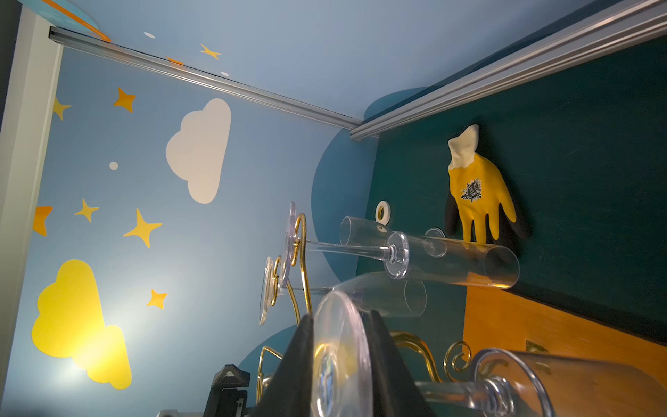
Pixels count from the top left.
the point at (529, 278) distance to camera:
32.4 centimeters
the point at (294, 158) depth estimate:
82.7 centimeters
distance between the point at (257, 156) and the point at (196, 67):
29.1 centimeters
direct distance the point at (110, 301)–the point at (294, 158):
67.9 centimeters
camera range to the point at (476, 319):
36.3 centimeters
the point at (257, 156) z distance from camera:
79.1 centimeters
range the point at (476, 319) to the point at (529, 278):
9.6 centimeters
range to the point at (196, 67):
67.6 centimeters
